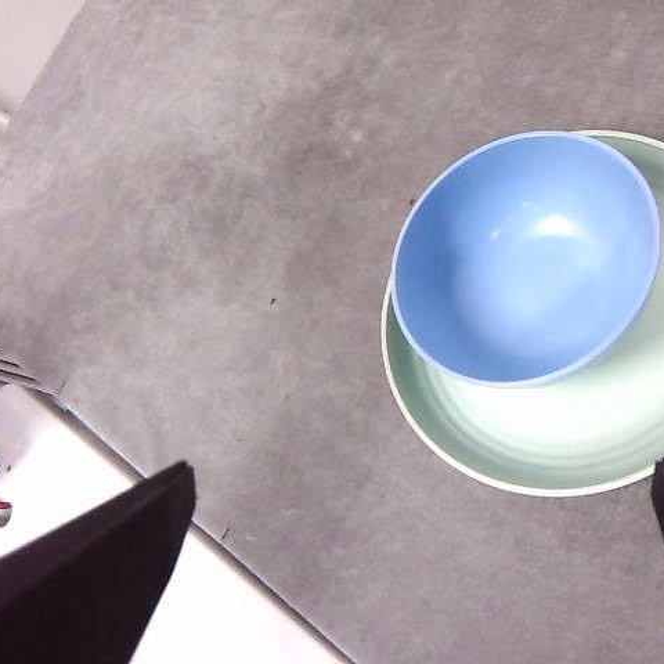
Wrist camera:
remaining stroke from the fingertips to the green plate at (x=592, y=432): 172 millimeters.
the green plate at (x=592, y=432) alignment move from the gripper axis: Right by 85 millimeters, down by 91 millimeters.
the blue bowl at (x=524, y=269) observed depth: 359 millimeters.
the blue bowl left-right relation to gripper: Right.
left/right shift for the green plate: Right by 85 millimeters.
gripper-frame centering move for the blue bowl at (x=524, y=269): Right by 58 millimeters, down by 25 millimeters.
